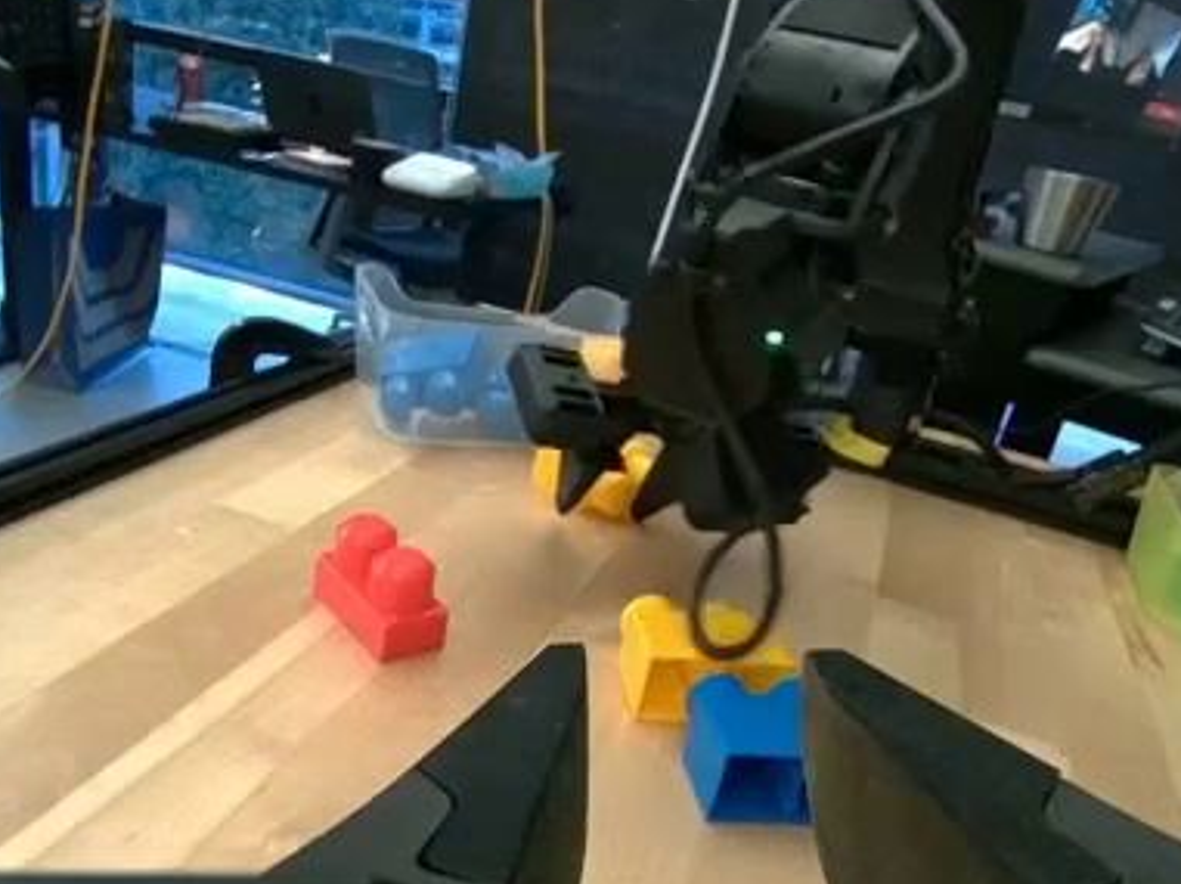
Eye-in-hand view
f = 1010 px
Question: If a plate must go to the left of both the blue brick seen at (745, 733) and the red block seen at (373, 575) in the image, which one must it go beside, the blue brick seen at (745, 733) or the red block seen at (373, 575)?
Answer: The red block

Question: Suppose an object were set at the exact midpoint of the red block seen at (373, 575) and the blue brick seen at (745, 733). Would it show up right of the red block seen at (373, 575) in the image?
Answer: Yes

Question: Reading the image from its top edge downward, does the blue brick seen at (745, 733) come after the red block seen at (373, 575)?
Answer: Yes

